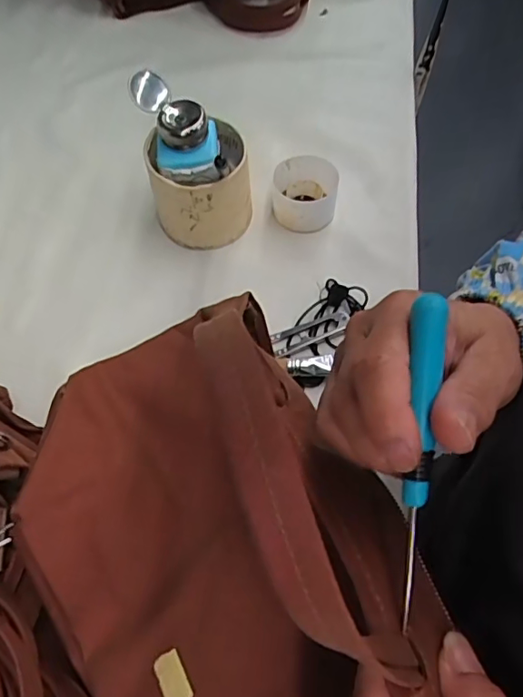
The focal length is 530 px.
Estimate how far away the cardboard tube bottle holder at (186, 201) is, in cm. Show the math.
Edges: (212, 117), (212, 249)
True size ≈ 11.8 cm
Apparent size = 249 − 117 = 132 px
Distance = focal length × true size ÷ apparent size = 530 × 11.8 ÷ 132 = 47.4 cm
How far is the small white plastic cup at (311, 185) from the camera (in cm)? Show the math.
Edges: (305, 155), (305, 233)
True size ≈ 7.4 cm
Apparent size = 233 − 155 = 78 px
Distance = focal length × true size ÷ apparent size = 530 × 7.4 ÷ 78 = 50.3 cm
